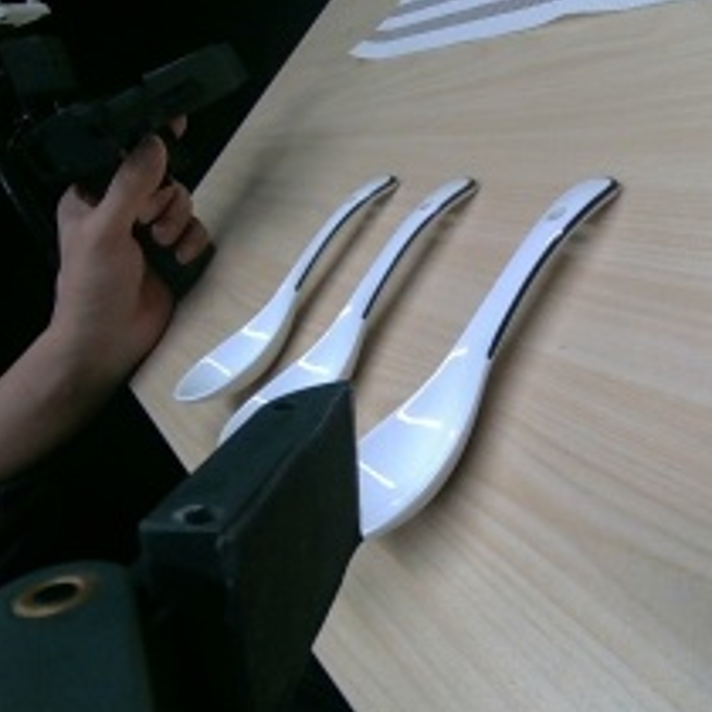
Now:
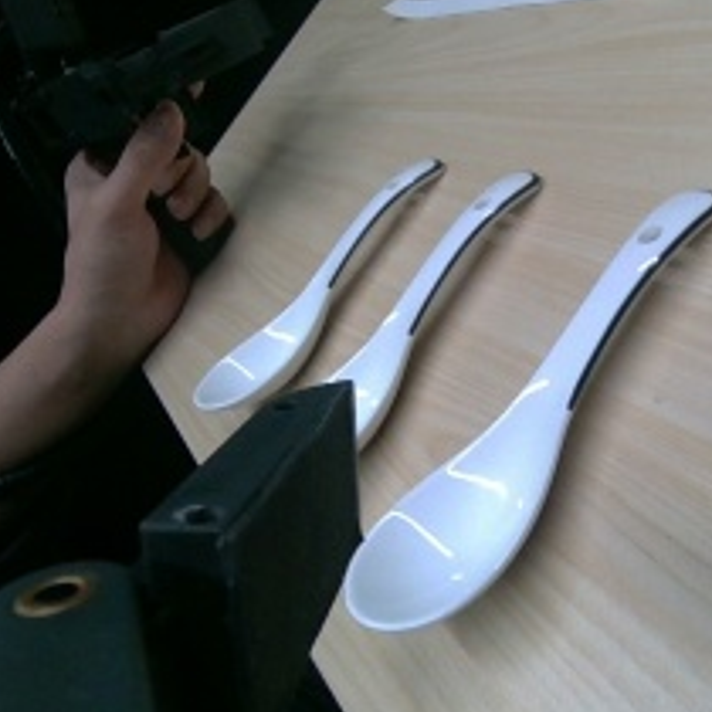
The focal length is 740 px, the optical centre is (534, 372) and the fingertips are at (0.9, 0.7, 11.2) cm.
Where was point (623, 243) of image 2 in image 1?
[534, 224]
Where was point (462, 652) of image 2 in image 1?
[403, 572]
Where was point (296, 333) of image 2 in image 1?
[267, 331]
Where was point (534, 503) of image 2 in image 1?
[458, 437]
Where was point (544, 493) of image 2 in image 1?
[467, 429]
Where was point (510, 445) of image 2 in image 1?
[440, 397]
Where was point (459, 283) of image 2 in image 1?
[407, 275]
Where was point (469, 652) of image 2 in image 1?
[408, 571]
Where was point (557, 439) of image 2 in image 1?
[479, 385]
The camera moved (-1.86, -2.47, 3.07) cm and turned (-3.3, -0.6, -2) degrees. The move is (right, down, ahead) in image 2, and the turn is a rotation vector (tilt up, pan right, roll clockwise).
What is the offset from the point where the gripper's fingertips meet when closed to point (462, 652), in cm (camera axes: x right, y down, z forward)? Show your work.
In image 1: (403, 572)
Lens distortion: small
Without the rotation = (403, 572) rotated by (3.3, 0.6, 2) degrees = (407, 522)
Disparity in y = 522 − 652 = -130 px
Pixels from centre = 522 − 372 = 150 px
Depth = (focal length × move down − pixels from centre × move ahead) / disparity = (740 × (-2.47) − 150 × 3.07) / (-130) = (-1827.8 − 460.5) / (-130) = -2288.3 / (-130) = 17.6 cm
Right of the camera = (x − centre x) × depth / focal length = (462 − 534) × 17.6 / 740 = -1.7 cm
Down from the camera = (y − centre y) × depth / focal length = (652 − 372) × 17.6 / 740 = 6.7 cm
From the fingertips = (right, down, depth) − fingertips = (-1.7, 6.7, 17.6) − (0.9, 0.7, 11.2) = (-2.6, 6.0, 6.4) cm
Would the fingertips close on that exact spot? no
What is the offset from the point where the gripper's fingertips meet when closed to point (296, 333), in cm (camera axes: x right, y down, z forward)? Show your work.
In image 1: (267, 331)
Lens distortion: small
Without the rotation = (267, 331) rotated by (3.3, 0.6, 2) degrees = (277, 279)
Disparity in y = 279 − 333 = -54 px
Pixels from centre = 279 − 372 = -93 px
Depth = (focal length × move down − pixels from centre × move ahead) / disparity = (740 × (-2.47) − (-93) × 3.07) / (-54) = (-1827.8 − (-285.51)) / (-54) = -1542.29 / (-54) = 28.6 cm
Right of the camera = (x − centre x) × depth / focal length = (296 − 534) × 28.6 / 740 = -9.2 cm
Down from the camera = (y − centre y) × depth / focal length = (333 − 372) × 28.6 / 740 = -1.5 cm
From the fingertips = (right, down, depth) − fingertips = (-9.2, -1.5, 28.6) − (0.9, 0.7, 11.2) = (-10.1, -2.2, 17.4) cm
Would the fingertips close on that exact spot? no
